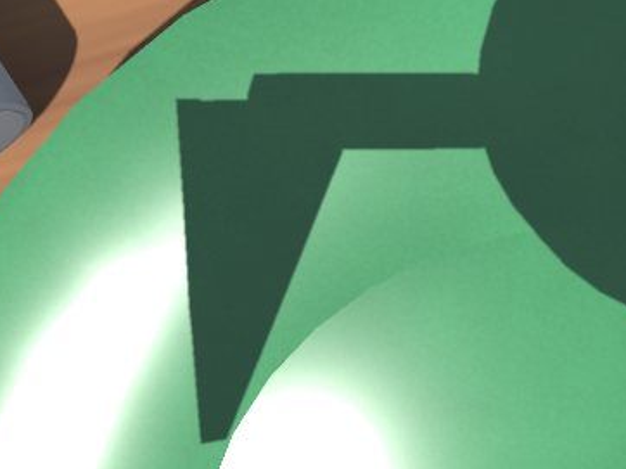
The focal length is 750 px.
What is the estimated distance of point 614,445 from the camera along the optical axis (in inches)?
5.02

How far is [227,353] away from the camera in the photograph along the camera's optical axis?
5.24 inches

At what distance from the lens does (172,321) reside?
5.13 inches

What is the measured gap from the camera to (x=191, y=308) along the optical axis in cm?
13.0

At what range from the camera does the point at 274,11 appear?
11.6cm

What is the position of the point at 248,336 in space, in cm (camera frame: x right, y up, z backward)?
(-1.1, -1.8, -13.2)

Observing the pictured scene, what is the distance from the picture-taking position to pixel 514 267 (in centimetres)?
12.6

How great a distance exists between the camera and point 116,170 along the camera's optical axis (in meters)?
0.124

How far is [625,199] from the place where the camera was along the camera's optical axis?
0.121 m
